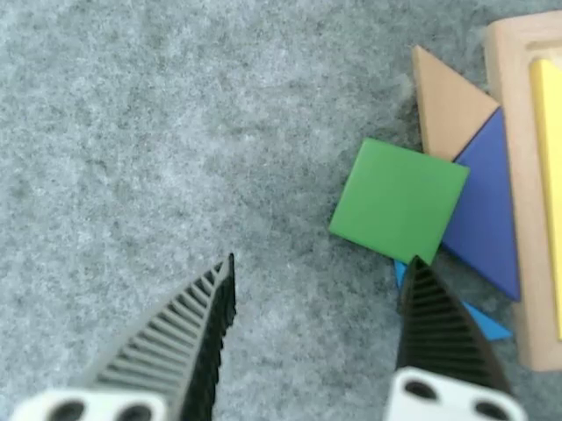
[request] Distance of the tan triangle located at (448, 105) from the lens (cm)? Leave out the unit.
[reply] 13.5
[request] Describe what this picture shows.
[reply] A robot gripper with two black ribbed fingers is above a mottled grey surface, near a green square, a tan triangle, blue pieces and a light wooden tray holding something yellow.
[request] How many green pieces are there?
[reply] One
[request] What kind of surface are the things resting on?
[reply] A mottled grey surface
